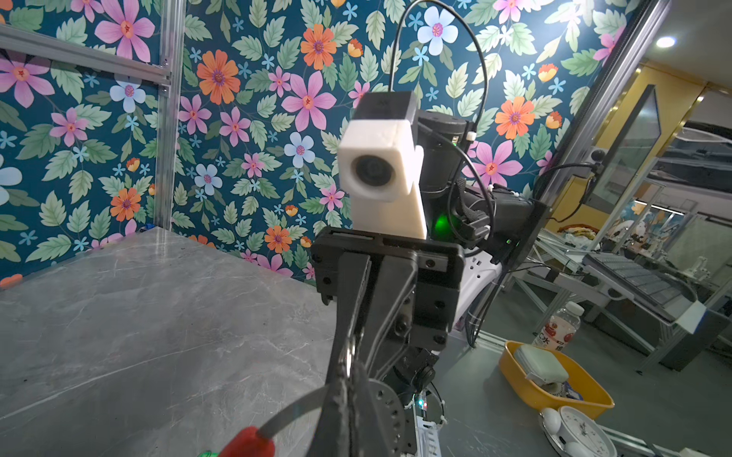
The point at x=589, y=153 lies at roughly 23.8 inches from the camera.
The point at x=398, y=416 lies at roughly 4.4 inches from the camera.
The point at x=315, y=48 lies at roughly 24.8 inches from the camera.
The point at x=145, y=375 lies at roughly 16.3 inches from the camera.
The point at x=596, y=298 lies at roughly 25.4 inches from the camera.
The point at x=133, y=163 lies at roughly 26.4 inches from the camera.
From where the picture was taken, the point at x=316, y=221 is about 30.6 inches away.
